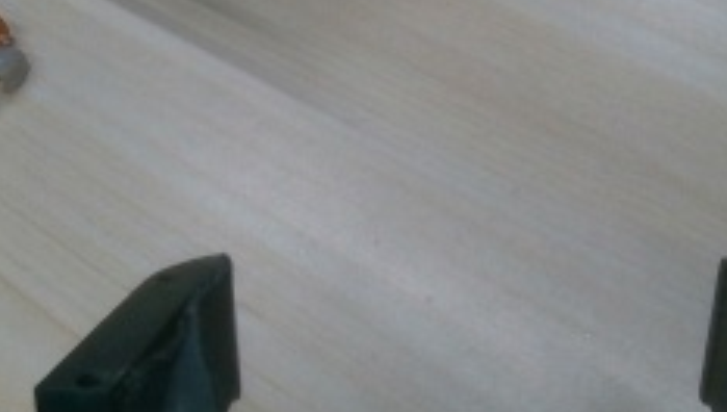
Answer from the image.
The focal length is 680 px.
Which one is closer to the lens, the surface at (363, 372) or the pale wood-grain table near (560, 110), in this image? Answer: The surface at (363, 372).
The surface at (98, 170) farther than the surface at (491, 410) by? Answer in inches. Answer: 1.3 inches behind.
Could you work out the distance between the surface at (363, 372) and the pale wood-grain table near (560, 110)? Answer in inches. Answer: It comes to 2.9 inches.
